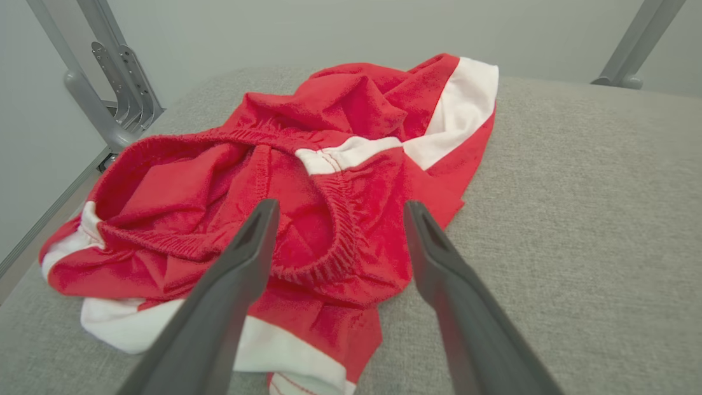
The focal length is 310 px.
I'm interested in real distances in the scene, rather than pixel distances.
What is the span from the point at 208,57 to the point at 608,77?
78.3 centimetres

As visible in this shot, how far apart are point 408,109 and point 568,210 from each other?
117 millimetres

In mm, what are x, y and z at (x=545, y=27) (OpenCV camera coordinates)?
(328, -287, 524)

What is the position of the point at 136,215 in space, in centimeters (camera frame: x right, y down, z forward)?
(-11.9, 1.0, 16.2)

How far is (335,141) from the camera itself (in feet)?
0.609

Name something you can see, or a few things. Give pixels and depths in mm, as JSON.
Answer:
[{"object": "garment", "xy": [320, 186], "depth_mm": 160}]

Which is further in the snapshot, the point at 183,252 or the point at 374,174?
the point at 374,174

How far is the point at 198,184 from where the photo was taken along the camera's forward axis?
0.179 meters

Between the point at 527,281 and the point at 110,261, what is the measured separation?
21.6 centimetres

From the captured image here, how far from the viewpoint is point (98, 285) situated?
0.144 metres

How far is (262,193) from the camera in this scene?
0.173 meters

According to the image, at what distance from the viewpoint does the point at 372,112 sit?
0.204 metres

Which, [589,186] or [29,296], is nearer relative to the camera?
[29,296]

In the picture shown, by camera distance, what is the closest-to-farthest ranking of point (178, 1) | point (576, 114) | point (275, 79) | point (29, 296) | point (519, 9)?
point (29, 296), point (576, 114), point (275, 79), point (519, 9), point (178, 1)

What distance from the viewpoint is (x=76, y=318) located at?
0.150 metres

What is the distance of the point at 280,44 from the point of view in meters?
0.610

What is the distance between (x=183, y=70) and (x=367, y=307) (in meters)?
0.757

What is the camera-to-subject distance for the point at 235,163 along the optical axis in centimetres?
20.1
